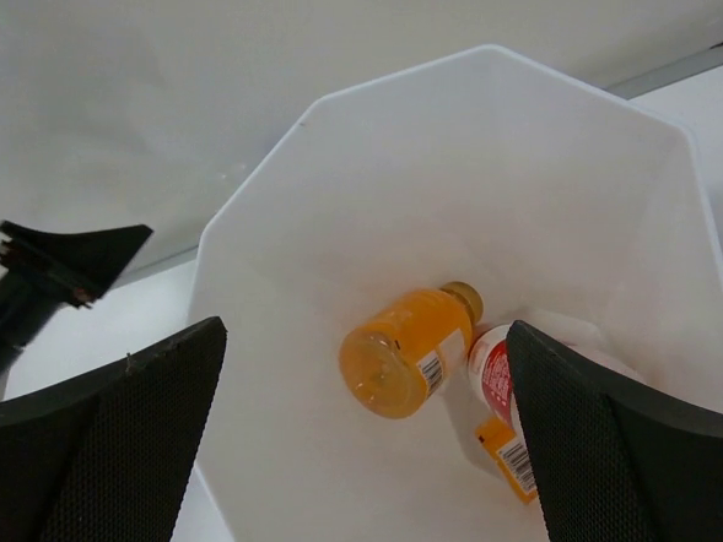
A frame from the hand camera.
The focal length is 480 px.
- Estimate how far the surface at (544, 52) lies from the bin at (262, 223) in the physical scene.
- approximately 35.5 centimeters
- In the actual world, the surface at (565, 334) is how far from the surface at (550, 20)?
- approximately 27.7 centimeters
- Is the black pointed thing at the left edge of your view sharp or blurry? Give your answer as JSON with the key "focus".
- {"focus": "blurry"}
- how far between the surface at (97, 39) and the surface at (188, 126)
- approximately 11.4 centimeters
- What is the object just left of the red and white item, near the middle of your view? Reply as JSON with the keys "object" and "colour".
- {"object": "bottle", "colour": "orange"}
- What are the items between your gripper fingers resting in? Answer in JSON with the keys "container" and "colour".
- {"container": "open bin", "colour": "white"}
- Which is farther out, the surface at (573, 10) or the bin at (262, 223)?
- the surface at (573, 10)
